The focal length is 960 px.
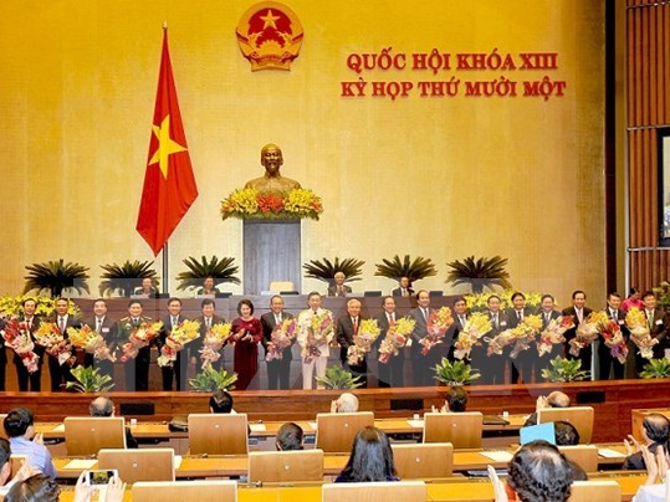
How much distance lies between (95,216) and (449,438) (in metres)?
9.17

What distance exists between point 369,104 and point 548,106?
9.04 ft

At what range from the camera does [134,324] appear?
1010 cm

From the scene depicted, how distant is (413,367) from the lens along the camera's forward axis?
419 inches

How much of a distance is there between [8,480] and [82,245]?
10259 mm

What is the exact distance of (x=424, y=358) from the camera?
415 inches

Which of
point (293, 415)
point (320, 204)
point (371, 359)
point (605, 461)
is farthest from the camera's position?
point (320, 204)

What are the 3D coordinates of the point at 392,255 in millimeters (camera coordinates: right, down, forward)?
(863, 66, 14594)

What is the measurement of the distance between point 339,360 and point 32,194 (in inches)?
238

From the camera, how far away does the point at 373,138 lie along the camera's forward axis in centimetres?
1469

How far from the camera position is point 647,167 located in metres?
14.2

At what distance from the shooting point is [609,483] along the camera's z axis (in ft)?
12.4

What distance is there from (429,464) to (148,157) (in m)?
9.09

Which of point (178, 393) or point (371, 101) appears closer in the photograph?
point (178, 393)

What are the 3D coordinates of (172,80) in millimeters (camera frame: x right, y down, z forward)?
(-2286, -2400, 13512)

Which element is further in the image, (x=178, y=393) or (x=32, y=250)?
(x=32, y=250)

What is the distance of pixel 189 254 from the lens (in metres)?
14.4

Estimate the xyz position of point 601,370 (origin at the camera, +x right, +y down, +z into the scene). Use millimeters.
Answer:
(2995, 1351, 10917)

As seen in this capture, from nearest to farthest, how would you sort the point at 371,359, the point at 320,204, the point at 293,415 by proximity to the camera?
the point at 293,415, the point at 371,359, the point at 320,204

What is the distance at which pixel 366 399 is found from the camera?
8396mm

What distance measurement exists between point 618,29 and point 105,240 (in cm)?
830

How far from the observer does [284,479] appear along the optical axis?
16.4 ft

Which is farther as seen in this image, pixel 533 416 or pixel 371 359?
pixel 371 359
